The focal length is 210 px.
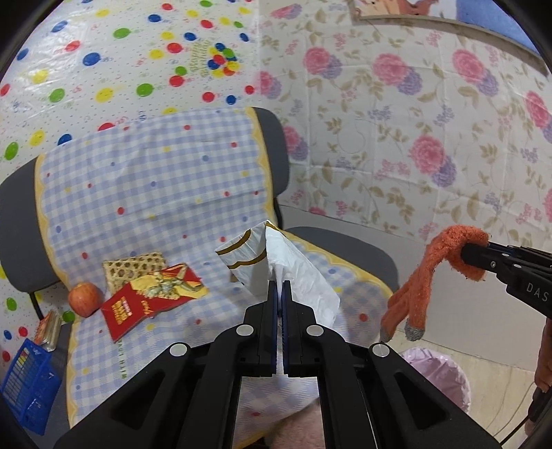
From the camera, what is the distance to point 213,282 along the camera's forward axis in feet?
1.247

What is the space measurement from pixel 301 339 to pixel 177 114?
1.712ft

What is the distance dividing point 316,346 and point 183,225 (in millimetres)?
438

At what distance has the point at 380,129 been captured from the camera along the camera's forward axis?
1.705 ft

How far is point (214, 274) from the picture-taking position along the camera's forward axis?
1.336 ft

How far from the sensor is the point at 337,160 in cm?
65.4

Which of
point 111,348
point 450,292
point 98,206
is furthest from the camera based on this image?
point 450,292

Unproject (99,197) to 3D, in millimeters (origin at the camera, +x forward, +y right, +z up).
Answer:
(300, -345, 74)

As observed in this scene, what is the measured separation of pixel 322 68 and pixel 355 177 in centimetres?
39.1

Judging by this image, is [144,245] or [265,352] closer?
[265,352]

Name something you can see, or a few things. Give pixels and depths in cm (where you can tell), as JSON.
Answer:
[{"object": "checked chair cover", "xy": [156, 194], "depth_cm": 38.3}, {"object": "blue basket", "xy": [26, 375]}, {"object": "crumpled white paper bag", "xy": [294, 263], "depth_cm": 14.7}, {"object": "pink-lined trash bin", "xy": [438, 372]}, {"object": "red snack packet", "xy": [148, 304], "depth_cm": 27.8}, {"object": "apple", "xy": [85, 299]}]

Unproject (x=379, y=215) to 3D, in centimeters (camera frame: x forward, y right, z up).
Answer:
(63.0, 32.7, 6.6)

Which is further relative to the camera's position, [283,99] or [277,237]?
[283,99]

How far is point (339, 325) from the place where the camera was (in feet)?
0.912

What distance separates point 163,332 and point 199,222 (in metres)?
0.272

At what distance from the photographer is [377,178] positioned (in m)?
0.587

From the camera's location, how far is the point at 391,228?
0.618 meters

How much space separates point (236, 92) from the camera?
2.061 ft
